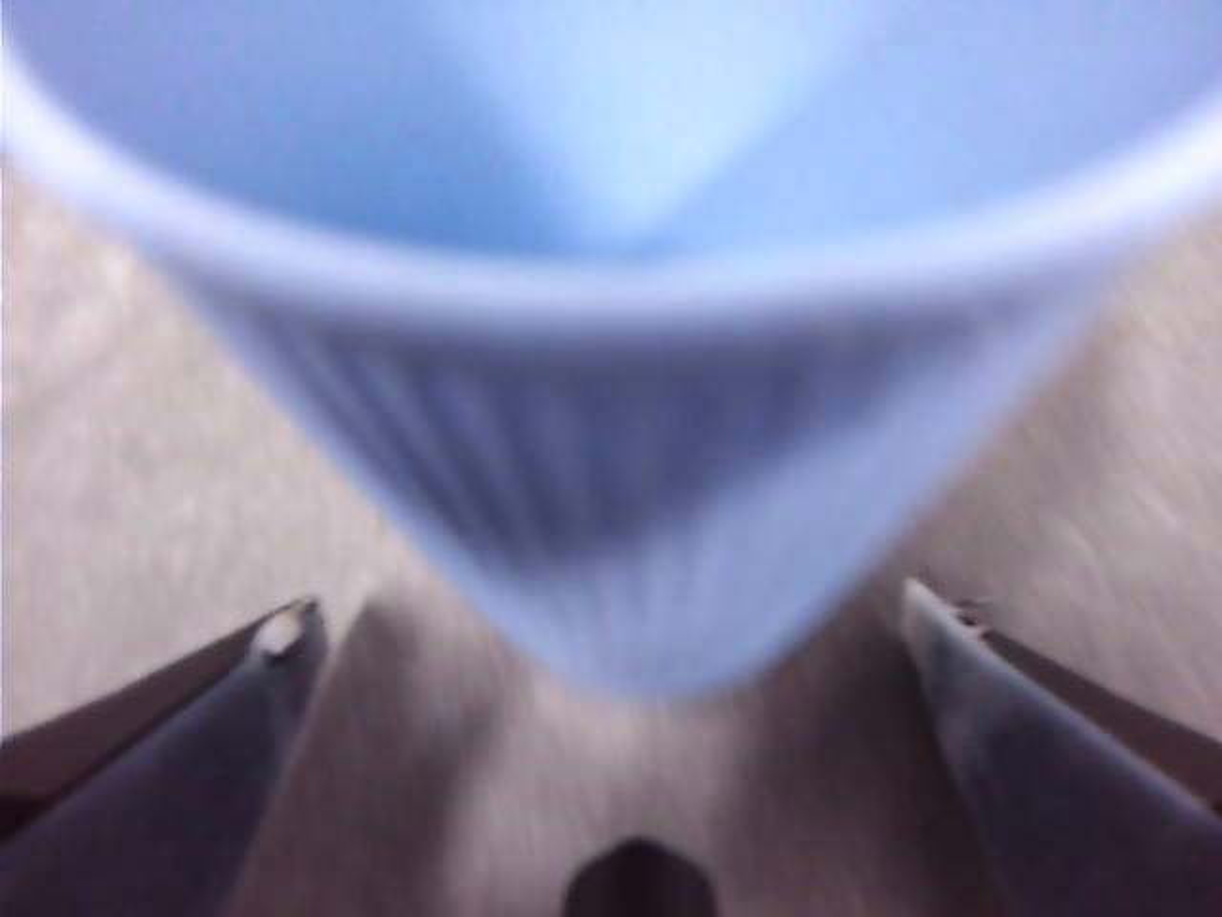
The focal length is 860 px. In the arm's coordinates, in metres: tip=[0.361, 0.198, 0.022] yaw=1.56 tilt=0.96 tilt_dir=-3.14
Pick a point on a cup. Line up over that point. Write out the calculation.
Cup: at (611, 423)
Where the gripper would land: (633, 662)
Offset right in the image ≈ -0.001 m
Offset up in the image ≈ -0.008 m, ignoring height (the point only appears above the landing spot because of the viewpoint)
Image right, in the arm's axes = (cos(yaw), sin(yaw)) = (cos(1.56), sin(1.56)) = (0.011, 1.000)
Image up, in the arm's axes = (-sin(yaw), cos(yaw)) = (-1.000, 0.011)
Move = offset right × image right + offset up × image up = -0.001 × (0.011, 1.000) + (-0.008) × (-1.000, 0.011) = (0.008, -0.001) m
Goal = tip + move = (0.361, 0.198) + (0.008, -0.001) = (0.369, 0.197) m
Length of the move = √(0.008² + (-0.001)²) = 0.008 m
Already lined up (within 0.02 m)? 0.008 < 0.02, so yes
